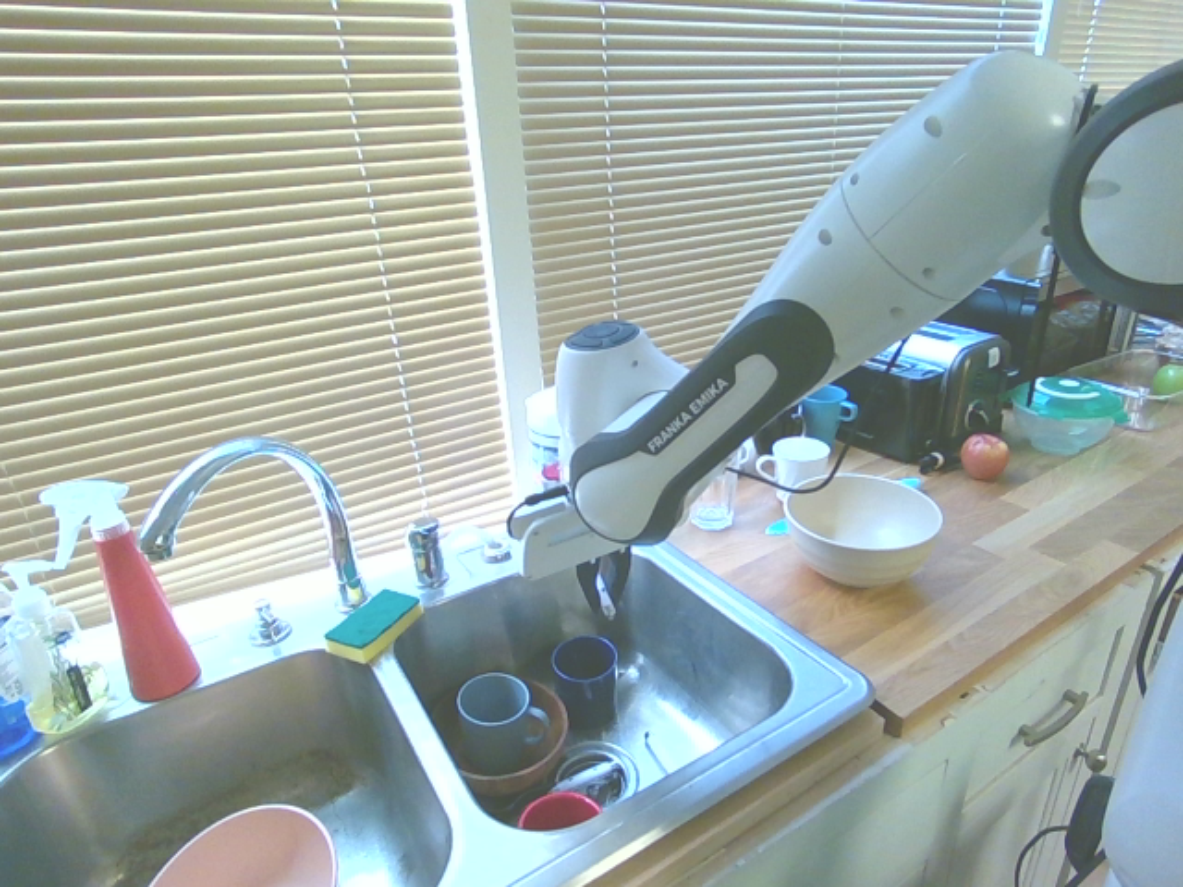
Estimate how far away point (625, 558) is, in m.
0.809
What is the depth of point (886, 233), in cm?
42.2
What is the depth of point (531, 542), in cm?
72.0
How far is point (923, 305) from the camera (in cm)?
43.8
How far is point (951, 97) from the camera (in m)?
0.395
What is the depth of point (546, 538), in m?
0.727
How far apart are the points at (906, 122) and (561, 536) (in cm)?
47.3
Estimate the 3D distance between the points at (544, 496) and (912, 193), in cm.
42.7
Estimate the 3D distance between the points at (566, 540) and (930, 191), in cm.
46.6
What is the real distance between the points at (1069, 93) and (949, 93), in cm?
5.6
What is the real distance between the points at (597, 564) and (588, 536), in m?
0.054
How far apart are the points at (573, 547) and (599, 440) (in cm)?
22.1
